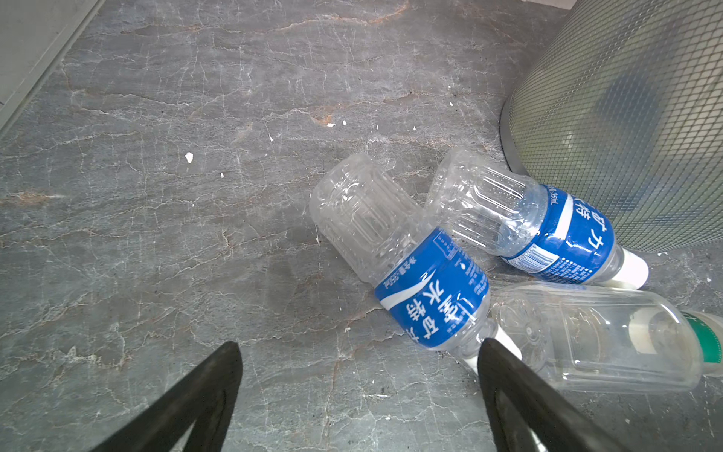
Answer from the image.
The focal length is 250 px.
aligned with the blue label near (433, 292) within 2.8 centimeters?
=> nope
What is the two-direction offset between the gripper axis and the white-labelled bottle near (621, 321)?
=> 17.1 centimeters to the right, 4.5 centimeters down
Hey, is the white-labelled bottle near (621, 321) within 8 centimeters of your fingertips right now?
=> nope
